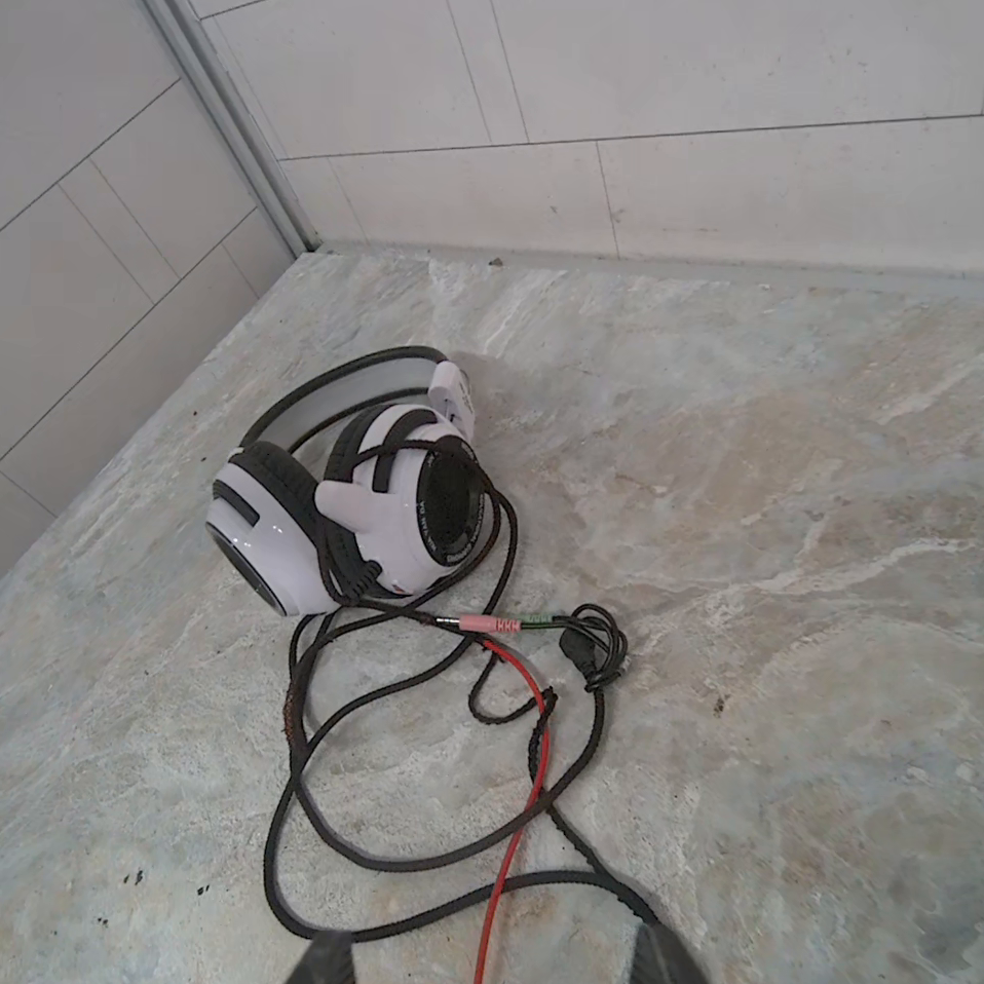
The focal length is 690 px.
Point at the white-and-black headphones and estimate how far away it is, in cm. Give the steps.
Pixel: (390, 513)
Edge pixels: (208, 510), (474, 457)
Apparent size = √((474 - 208)² + (510 - 457)²) = 271 px
Real size ≈ 14.7 cm
Distance from the camera = focal length × real size / apparent size = 690 × 14.7 / 271 = 37.4 cm
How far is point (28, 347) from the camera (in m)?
0.634
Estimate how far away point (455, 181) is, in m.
0.606
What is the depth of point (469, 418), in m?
0.456
